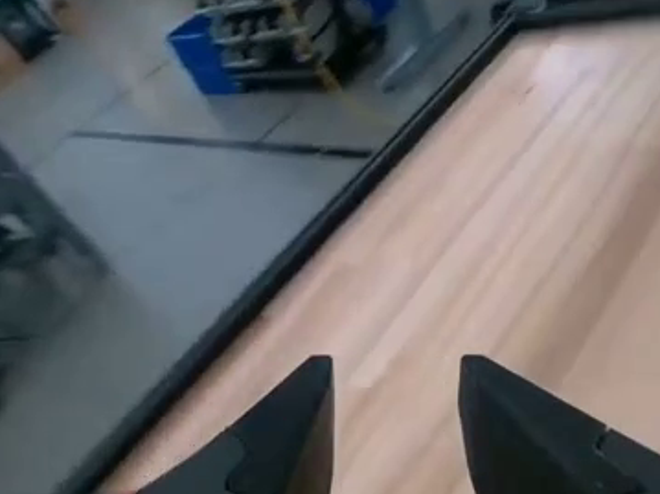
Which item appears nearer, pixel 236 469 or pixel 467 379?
pixel 236 469

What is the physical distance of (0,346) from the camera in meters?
2.612

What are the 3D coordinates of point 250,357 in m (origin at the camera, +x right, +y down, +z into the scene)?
(-0.067, 0.094, 0.503)

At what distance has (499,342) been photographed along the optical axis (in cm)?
40.1

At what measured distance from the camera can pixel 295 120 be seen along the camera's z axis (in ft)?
10.519

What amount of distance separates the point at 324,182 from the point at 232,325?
2.051 m

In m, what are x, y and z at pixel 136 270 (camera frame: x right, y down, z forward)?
(-0.848, 0.108, 2.640)

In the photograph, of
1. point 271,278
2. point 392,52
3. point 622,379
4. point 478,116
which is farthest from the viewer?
point 392,52

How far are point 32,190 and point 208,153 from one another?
3.352ft

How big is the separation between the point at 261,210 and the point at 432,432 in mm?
2263

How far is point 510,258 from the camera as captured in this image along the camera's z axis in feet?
1.506

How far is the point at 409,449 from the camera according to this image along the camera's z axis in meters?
0.367

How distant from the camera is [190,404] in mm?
489

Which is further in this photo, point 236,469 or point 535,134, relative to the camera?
point 535,134

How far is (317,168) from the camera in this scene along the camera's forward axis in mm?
2681

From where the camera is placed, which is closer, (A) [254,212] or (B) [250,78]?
(A) [254,212]

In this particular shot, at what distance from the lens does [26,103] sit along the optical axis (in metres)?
5.667

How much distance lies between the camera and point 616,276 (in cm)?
40.0

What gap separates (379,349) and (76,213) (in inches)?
132.19

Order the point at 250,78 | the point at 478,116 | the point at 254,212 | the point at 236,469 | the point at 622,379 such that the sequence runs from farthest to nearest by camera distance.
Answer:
1. the point at 250,78
2. the point at 254,212
3. the point at 478,116
4. the point at 622,379
5. the point at 236,469

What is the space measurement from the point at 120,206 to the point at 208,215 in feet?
2.508

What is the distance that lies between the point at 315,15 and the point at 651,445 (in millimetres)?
3139

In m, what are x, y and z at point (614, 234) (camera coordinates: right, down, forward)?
(0.209, -0.009, 0.430)
